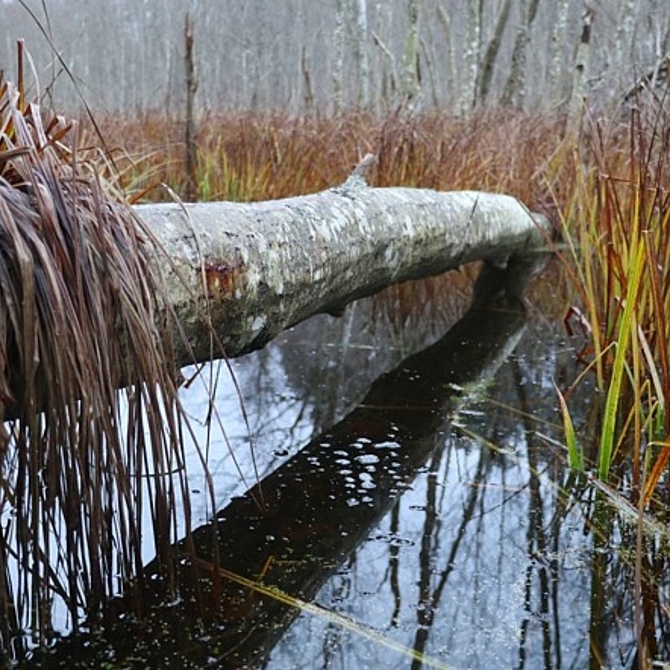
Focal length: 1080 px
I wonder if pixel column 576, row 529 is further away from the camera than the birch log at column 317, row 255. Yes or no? no
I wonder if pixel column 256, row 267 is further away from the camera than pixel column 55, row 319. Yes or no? yes
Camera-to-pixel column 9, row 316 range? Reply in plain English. Depth: 1.57 metres.
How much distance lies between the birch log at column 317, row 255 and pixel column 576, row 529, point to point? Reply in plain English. They're about 0.85 metres apart.
